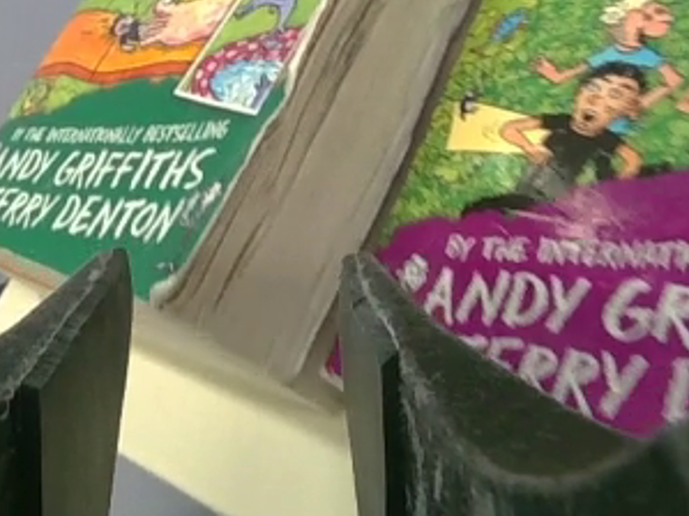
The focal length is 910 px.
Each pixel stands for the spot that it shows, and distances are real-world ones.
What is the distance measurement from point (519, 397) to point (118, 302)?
0.226ft

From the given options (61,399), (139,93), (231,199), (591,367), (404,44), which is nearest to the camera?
(61,399)

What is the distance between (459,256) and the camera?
0.561 ft

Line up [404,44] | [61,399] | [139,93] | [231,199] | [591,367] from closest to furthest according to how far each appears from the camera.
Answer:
1. [61,399]
2. [591,367]
3. [231,199]
4. [404,44]
5. [139,93]

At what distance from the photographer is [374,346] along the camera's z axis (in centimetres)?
10.6

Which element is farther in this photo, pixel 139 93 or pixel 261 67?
pixel 139 93

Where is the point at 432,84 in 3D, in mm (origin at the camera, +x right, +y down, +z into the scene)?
(19, -39, 202)

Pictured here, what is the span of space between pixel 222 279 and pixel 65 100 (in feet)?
0.326

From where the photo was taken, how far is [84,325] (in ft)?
0.369

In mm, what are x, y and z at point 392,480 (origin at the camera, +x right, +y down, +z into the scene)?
(4, 21, 91)

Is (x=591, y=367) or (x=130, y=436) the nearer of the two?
(x=591, y=367)

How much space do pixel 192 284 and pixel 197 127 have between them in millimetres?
42

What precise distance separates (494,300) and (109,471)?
7.1 cm

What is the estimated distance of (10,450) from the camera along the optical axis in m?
0.083

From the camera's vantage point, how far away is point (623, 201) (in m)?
0.156

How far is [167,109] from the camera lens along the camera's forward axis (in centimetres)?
20.4

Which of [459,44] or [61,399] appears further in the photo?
[459,44]

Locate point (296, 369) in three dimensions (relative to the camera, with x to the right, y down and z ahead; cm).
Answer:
(-1.0, 2.2, 18.3)

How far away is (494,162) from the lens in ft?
0.580

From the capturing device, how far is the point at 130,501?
748 millimetres

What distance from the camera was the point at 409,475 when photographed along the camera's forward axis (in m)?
0.082

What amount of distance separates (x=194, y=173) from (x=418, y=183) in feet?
0.150

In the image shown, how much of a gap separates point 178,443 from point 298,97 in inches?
3.76
